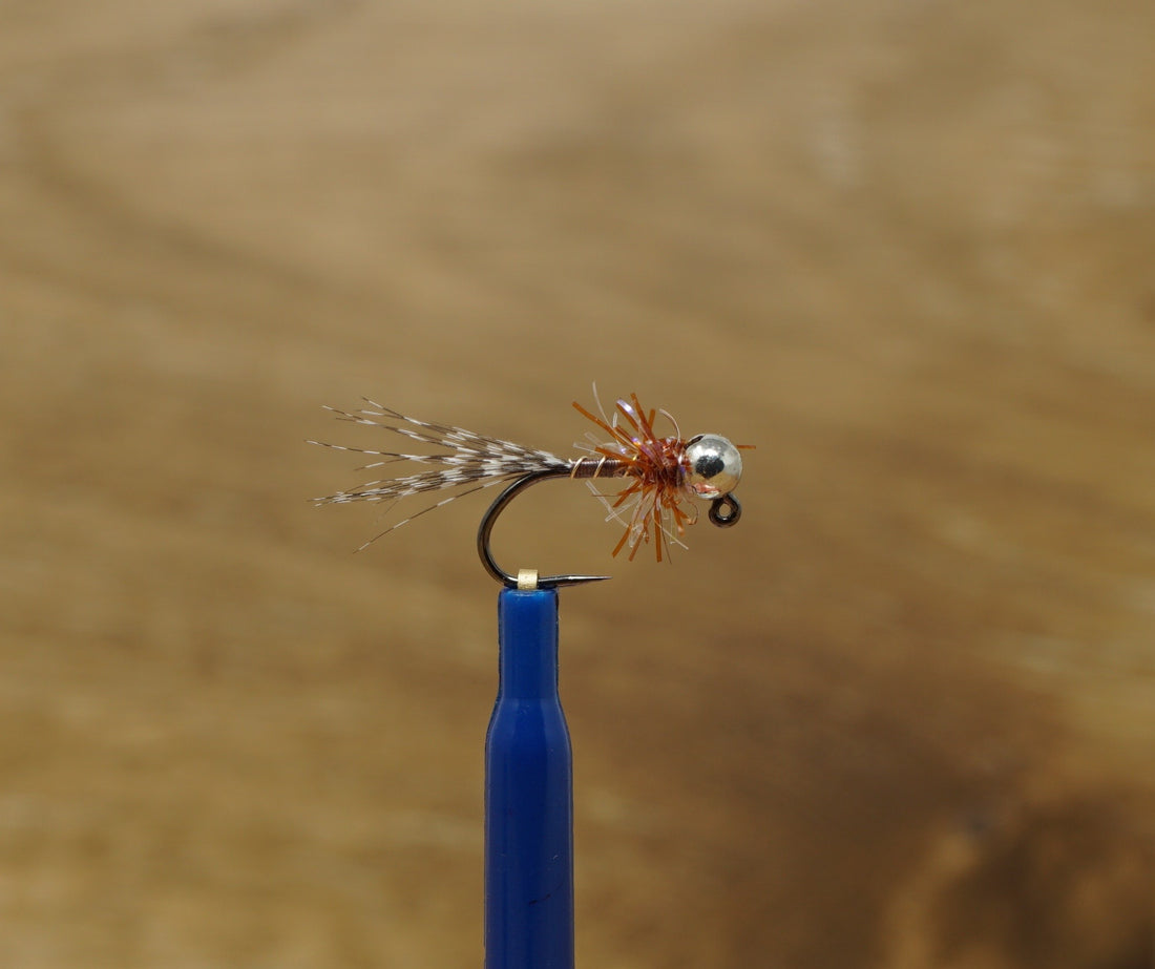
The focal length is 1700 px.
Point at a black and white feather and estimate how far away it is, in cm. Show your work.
Pixel: (449, 464)
Edges: (309, 441), (569, 462)
Apparent size = sqrt((569 - 309)**2 + (462 - 441)**2) = 261 px
Real size ~ 1.4 cm
Distance = focal length * real size / apparent size = 1700 * 1.4 / 261 = 9.1 cm
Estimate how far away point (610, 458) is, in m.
0.086
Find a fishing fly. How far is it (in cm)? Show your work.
Pixel: (521, 466)
Edges: (310, 442), (736, 484)
Apparent size = sqrt((736 - 310)**2 + (484 - 442)**2) = 428 px
Real size ~ 2.2 cm
Distance = focal length * real size / apparent size = 1700 * 2.2 / 428 = 8.7 cm
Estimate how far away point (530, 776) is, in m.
0.080
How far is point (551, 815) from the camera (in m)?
0.080
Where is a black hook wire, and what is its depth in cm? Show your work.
Pixel: (530, 577)
Edges: (477, 545), (740, 510)
Apparent size = sqrt((740 - 477)**2 + (545 - 510)**2) = 265 px
Real size ~ 1.3 cm
Distance = focal length * real size / apparent size = 1700 * 1.3 / 265 = 8.3 cm
